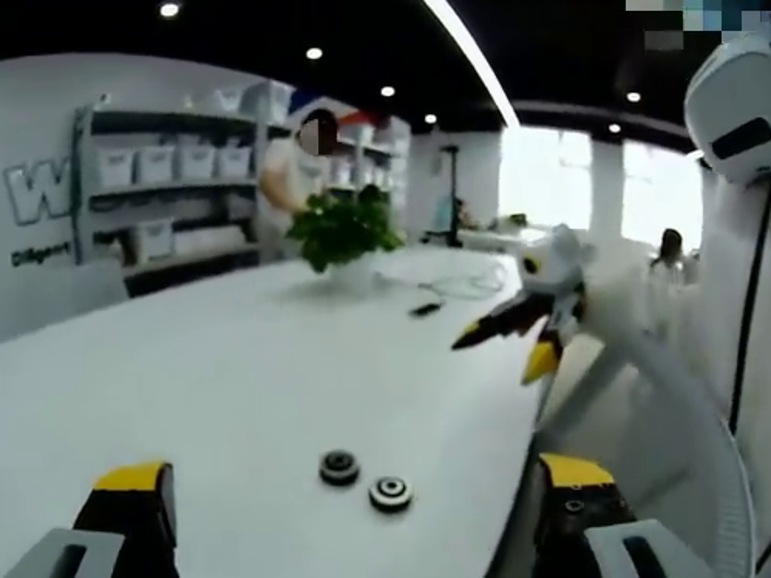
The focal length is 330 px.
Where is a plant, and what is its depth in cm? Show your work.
Location: (339, 229)
Edge pixels: (297, 241), (388, 211)
Size in the image = √((388 − 297)² + (241 − 211)²) = 96 px
Actual size ≈ 28.9 cm
Depth = focal length × actual size ÷ size in the image = 330 × 28.9 ÷ 96 = 99.3 cm
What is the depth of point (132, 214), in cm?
216.4
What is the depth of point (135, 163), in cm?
169.7
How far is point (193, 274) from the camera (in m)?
2.667
